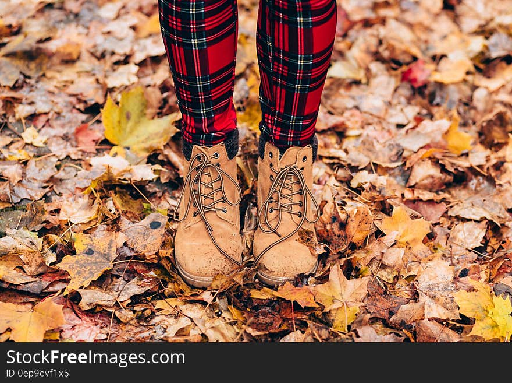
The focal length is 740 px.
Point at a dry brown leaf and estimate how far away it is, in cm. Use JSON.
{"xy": [91, 257], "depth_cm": 112.2}
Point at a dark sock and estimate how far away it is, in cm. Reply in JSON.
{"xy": [284, 149], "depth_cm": 111.6}
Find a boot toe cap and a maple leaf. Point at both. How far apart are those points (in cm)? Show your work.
Boot toe cap: pixel (205, 259), depth ≈ 112.3 cm
Maple leaf: pixel (136, 124), depth ≈ 139.4 cm
Offset in the image plane ≈ 27.2 cm
Depth offset = 139.4 - 112.3 = 27.1 cm
Total distance = sqrt(offset in the image plane^2 + depth offset^2) = sqrt(27.2^2 + 27.1^2) = 38.4 cm
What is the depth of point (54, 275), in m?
1.128
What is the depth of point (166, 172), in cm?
132.4
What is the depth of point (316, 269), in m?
1.154
